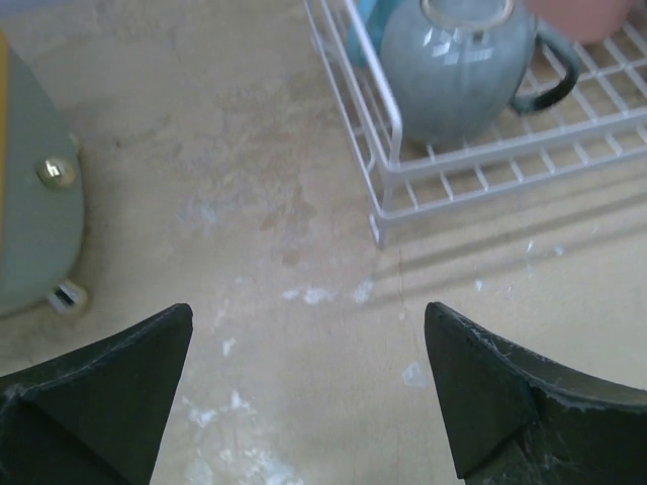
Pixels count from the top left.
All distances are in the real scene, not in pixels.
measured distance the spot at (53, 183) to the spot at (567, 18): 42.5 cm.
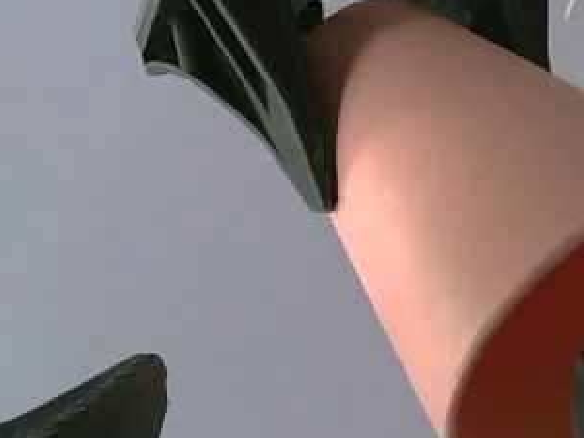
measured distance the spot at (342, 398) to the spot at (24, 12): 51.4 cm.
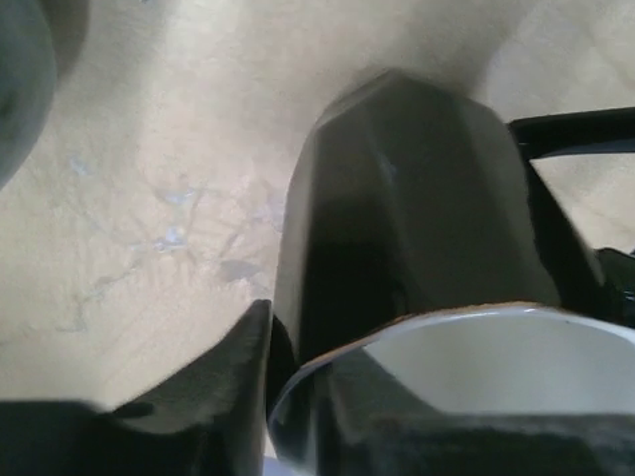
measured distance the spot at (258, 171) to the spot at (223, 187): 1.6 cm.
